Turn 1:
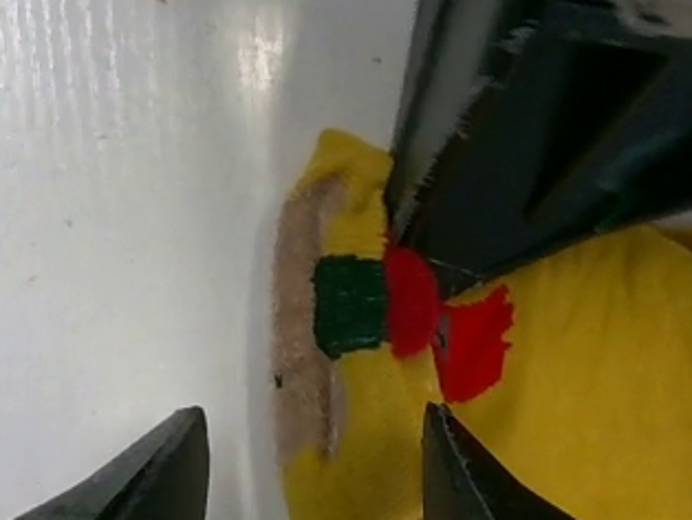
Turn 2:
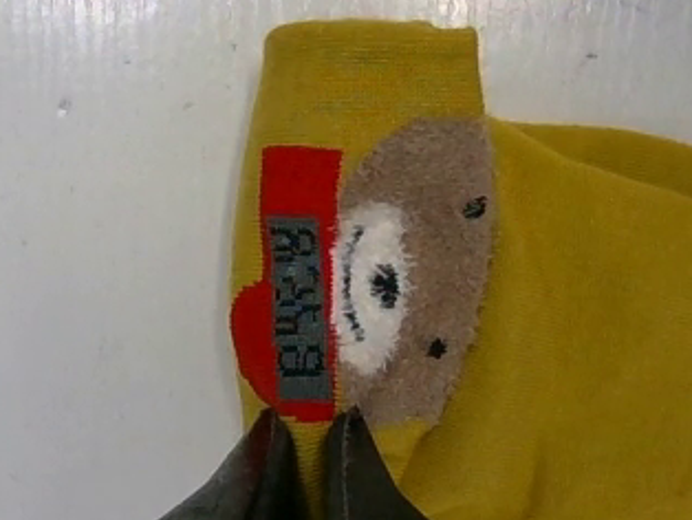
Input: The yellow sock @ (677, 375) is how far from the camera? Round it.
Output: 16 centimeters
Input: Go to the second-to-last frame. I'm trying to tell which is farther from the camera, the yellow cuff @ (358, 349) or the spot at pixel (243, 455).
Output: the spot at pixel (243, 455)
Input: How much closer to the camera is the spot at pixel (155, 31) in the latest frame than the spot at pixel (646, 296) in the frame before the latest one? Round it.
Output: 4 centimeters
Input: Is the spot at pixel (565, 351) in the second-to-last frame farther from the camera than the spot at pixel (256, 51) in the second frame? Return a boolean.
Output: true
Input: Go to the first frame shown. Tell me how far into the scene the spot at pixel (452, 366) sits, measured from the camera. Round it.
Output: 18 centimeters
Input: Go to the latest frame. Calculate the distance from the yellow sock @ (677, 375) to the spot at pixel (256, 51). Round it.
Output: 9 centimeters
